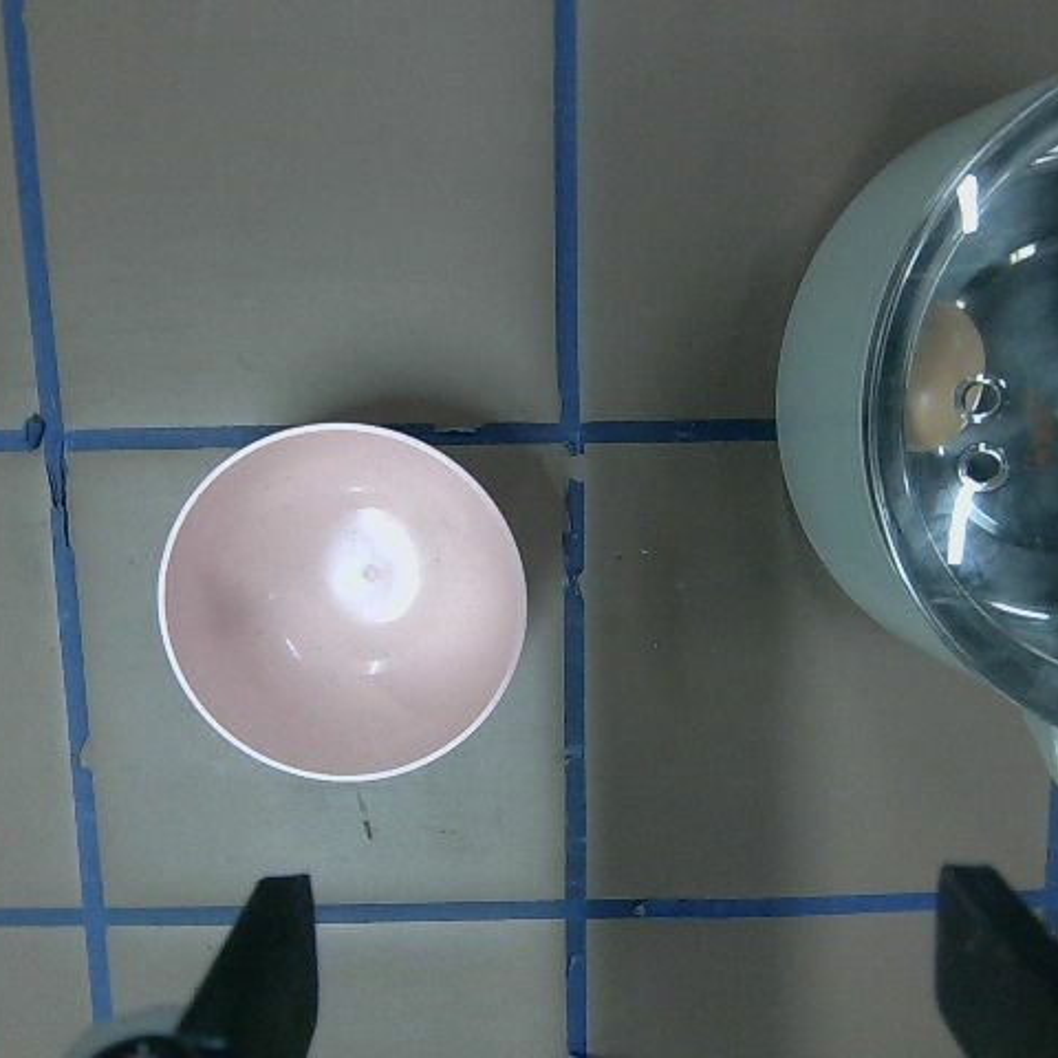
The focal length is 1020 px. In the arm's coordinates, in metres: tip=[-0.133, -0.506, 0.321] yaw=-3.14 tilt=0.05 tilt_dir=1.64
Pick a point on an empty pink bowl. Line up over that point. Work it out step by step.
Empty pink bowl: pixel (340, 602)
Where the gripper would land: (564, 551)
Offset right in the image ~ -0.104 m
Offset up in the image ~ -0.022 m
Image right, in the arm's axes = (cos(yaw), sin(yaw)) = (cos(-3.14), sin(-3.14)) = (-1.000, -0.002)
Image up, in the arm's axes = (-sin(yaw), cos(yaw)) = (0.002, -1.000)
Move = offset right * image right + offset up * image up = -0.104 * (-1.000, -0.002) + (-0.022) * (0.002, -1.000) = (0.104, 0.022) m
New position = tip + move = (-0.133, -0.506) + (0.104, 0.022) = (-0.029, -0.484) m
Length of the move = sqrt(0.104**2 + 0.022**2) = 0.106 m
Already lined up (within 0.02 m)? 0.106 >= 0.02, so no
